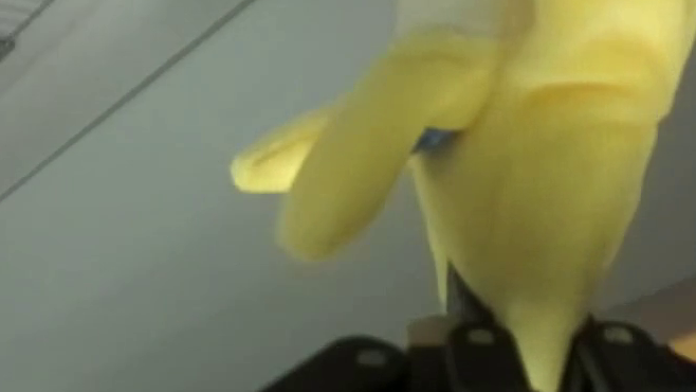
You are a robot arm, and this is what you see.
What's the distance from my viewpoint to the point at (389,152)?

Approximately 0.148 m.

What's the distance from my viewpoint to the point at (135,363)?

Approximately 0.866 m.

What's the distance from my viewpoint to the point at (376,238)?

Approximately 0.703 m.

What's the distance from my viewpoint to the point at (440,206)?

Approximately 0.159 m.

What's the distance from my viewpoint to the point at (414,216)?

Approximately 0.681 m.

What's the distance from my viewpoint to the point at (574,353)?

Approximately 0.129 m.

